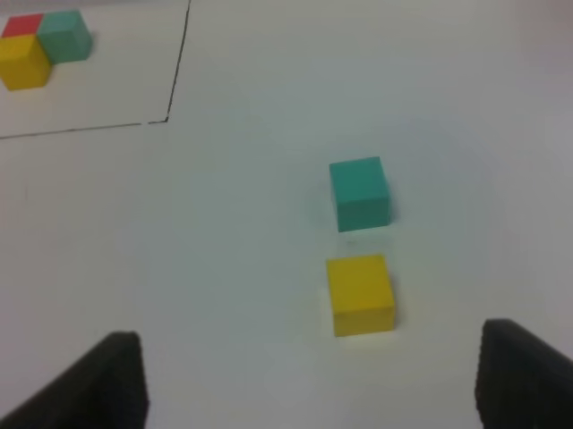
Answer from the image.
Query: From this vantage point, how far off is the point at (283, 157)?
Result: 45.6 centimetres
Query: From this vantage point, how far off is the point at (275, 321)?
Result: 36.8 centimetres
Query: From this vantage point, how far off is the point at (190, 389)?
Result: 34.6 centimetres
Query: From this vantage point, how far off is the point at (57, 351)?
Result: 36.9 centimetres
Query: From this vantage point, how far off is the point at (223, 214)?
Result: 42.6 centimetres
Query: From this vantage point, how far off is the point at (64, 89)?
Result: 52.8 centimetres
